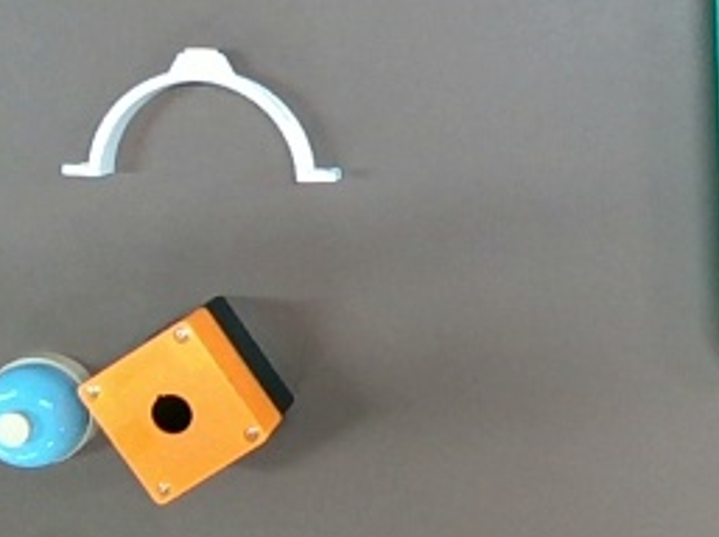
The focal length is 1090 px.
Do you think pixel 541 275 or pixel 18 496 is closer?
pixel 541 275

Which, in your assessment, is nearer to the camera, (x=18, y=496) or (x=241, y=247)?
(x=241, y=247)

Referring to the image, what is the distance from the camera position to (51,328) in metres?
0.679

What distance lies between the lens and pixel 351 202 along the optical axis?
0.631 m

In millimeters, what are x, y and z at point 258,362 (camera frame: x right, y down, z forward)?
(-54, 52, 641)

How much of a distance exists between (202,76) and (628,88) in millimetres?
234

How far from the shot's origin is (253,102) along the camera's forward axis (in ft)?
2.066

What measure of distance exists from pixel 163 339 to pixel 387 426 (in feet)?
0.462

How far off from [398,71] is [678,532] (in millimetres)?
318

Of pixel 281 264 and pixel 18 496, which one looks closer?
pixel 281 264

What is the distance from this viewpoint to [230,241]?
649 mm

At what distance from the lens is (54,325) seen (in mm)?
678

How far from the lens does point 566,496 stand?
0.642 meters

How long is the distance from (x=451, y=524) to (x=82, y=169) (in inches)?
11.57

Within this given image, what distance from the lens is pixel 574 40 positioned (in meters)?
0.588

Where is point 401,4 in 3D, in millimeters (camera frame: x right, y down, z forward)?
(23, -147, 603)

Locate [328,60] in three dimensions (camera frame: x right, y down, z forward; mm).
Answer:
(-16, -117, 617)

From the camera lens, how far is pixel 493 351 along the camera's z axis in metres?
0.633

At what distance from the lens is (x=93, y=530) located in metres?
0.701

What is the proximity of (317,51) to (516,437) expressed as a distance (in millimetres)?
251

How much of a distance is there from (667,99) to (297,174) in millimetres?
210
